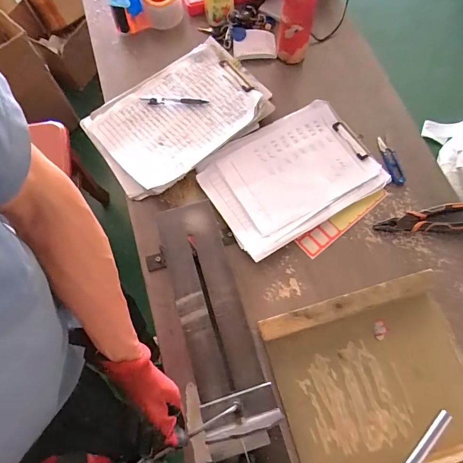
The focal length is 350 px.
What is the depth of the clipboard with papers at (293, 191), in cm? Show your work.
Edge pixels: (221, 215), (354, 135)
Physical size ≈ 29.7 cm
Size in the image = √((354 − 221)² + (215 − 135)²) = 155 px
Distance = focal length × physical size ÷ size in the image = 350 × 29.7 ÷ 155 = 67.1 cm
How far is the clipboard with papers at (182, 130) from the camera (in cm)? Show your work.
Edge pixels: (108, 166), (249, 72)
Physical size ≈ 34.3 cm
Size in the image = √((249 − 108)² + (166 − 72)²) = 169 px
Distance = focal length × physical size ÷ size in the image = 350 × 34.3 ÷ 169 = 71.0 cm
